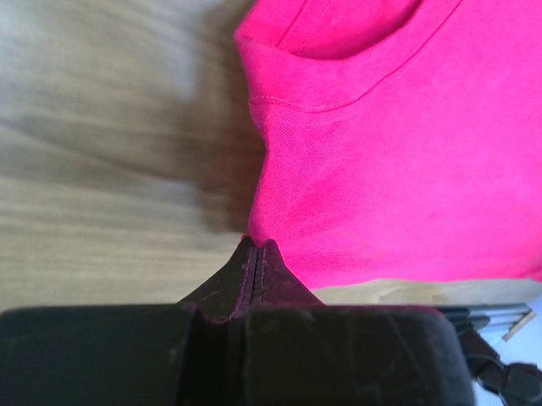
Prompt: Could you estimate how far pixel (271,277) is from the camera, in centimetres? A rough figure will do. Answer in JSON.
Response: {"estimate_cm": 10}

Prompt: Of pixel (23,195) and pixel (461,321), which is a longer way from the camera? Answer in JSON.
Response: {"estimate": "pixel (461,321)"}

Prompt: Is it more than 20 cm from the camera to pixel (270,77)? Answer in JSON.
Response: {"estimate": false}

